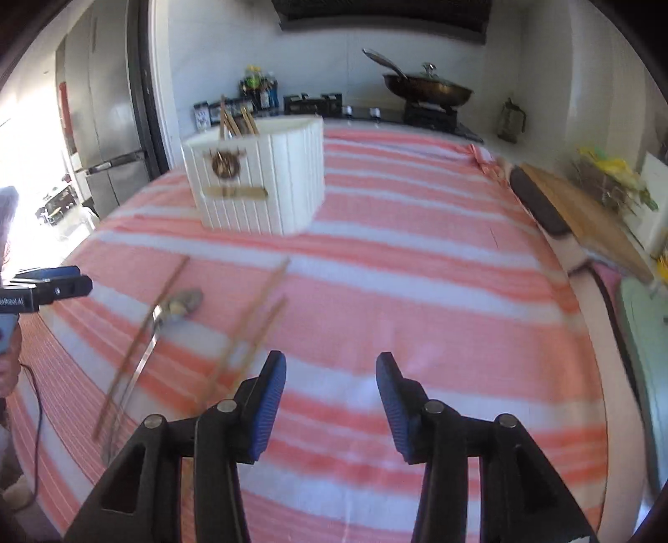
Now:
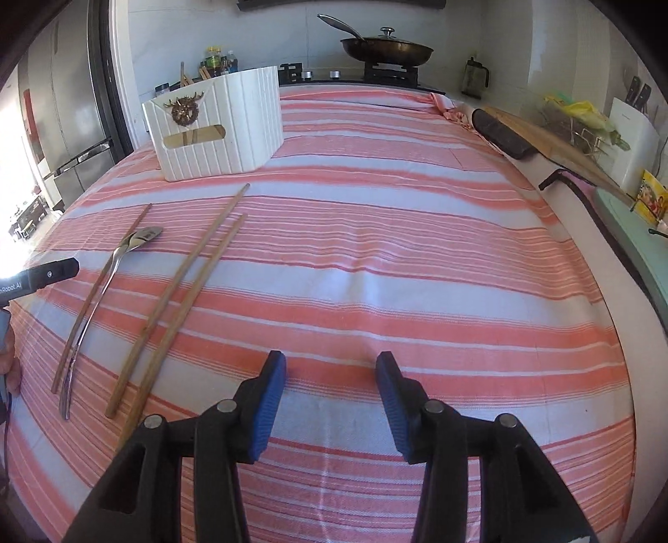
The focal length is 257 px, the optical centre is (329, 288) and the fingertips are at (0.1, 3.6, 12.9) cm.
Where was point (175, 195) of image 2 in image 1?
[213, 251]
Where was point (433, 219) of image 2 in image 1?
[464, 317]
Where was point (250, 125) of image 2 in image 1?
[293, 189]
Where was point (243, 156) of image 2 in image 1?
[284, 219]
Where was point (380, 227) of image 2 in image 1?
[415, 327]
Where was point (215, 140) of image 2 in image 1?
[256, 200]
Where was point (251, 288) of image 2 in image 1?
[293, 386]
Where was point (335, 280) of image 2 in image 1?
[369, 386]
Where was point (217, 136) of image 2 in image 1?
[258, 196]
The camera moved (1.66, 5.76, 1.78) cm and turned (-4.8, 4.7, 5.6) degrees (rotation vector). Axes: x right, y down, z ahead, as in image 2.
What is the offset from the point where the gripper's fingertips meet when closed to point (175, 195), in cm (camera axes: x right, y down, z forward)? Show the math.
Match in image 1: (213, 251)
Lens distortion: too large to triangulate
Depth ≈ 24.7 cm
Right of the camera ≈ -18.0 cm
Down from the camera ≈ -10.9 cm
From the fingertips = (right, down, depth) − fingertips = (-18.0, -10.9, 24.7) − (0.1, 3.6, 12.9) = (-18.1, -14.5, 11.8) cm
Between the fingers? no
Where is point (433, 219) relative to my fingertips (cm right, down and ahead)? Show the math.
Match in image 1: (464, 317)
Lens distortion: too large to triangulate
Depth ≈ 19.9 cm
Right of the camera ≈ 8.8 cm
Down from the camera ≈ -5.8 cm
From the fingertips = (right, down, depth) − fingertips = (8.8, -5.8, 19.9) − (0.1, 3.6, 12.9) = (8.7, -9.4, 7.0) cm
Between the fingers? no
